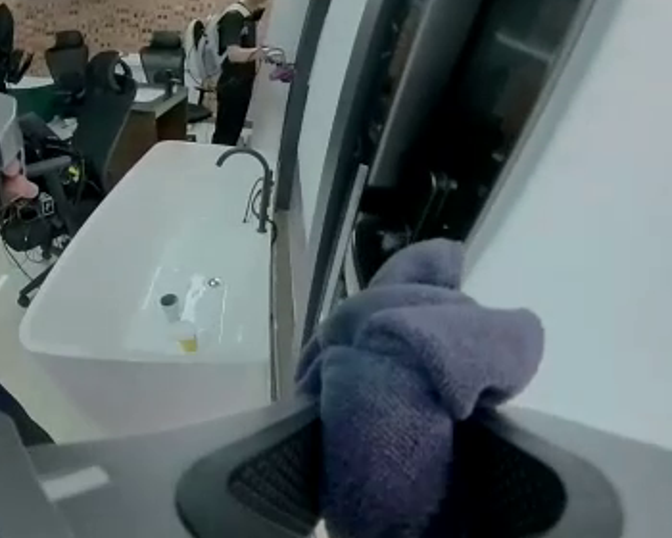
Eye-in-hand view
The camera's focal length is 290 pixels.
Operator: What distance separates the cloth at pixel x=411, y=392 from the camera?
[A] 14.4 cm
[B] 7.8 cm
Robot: B
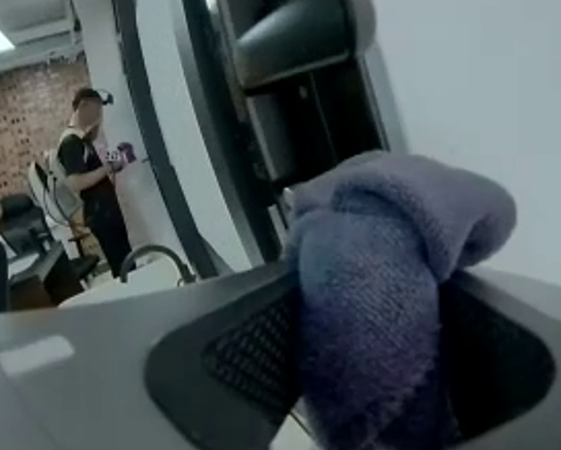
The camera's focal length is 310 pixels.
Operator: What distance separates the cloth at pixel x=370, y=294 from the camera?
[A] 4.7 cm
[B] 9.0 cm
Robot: B
